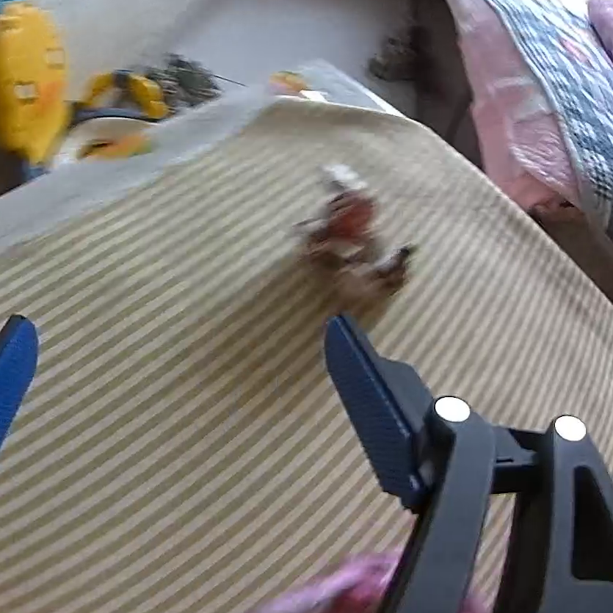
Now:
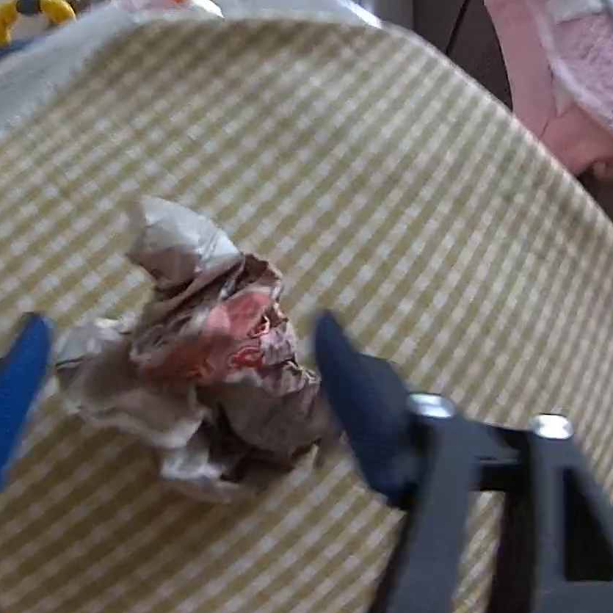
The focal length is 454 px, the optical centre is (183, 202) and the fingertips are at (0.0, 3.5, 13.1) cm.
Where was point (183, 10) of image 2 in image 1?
[303, 97]
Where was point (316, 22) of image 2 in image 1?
[375, 112]
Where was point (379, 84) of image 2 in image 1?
[409, 149]
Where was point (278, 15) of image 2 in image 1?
[355, 106]
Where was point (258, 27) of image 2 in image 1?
[346, 112]
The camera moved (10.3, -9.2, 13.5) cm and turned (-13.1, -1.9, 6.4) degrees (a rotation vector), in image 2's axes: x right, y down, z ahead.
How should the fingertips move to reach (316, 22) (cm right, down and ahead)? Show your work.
Match in image 1: (375, 112)
Lens distortion: too large to triangulate
Estimated depth ≈ 21.1 cm
Right of the camera ≈ 6.8 cm
Down from the camera ≈ -9.1 cm
Offset = (right, down, depth) - fingertips = (6.8, -9.1, 21.1) - (0.0, 3.5, 13.1) = (6.8, -12.6, 8.0) cm
Between the fingers? no
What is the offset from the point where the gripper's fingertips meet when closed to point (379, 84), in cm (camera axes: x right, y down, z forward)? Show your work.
Match in image 1: (409, 149)
Lens distortion: large, but it mostly cancels out here
Without the rotation = (409, 149) rotated by (13.1, 1.9, -6.4) degrees = (429, 9)
Shift in y = 9 - 84 = -75 px
Pixels from centre = 9 - 202 = -193 px
Depth = (focal length * move down - pixels from centre * move ahead) / shift = (454 * (-9.2) - (-193) * 13.5) / (-75) = (-4176.8 - (-2605.5)) / (-75) = -1571.3 / (-75) = 21.0 cm
Right of the camera ≈ 9.9 cm
Down from the camera ≈ -5.9 cm
Offset = (right, down, depth) - fingertips = (9.9, -5.9, 21.0) - (0.0, 3.5, 13.1) = (9.9, -9.4, 7.9) cm
Between the fingers? no
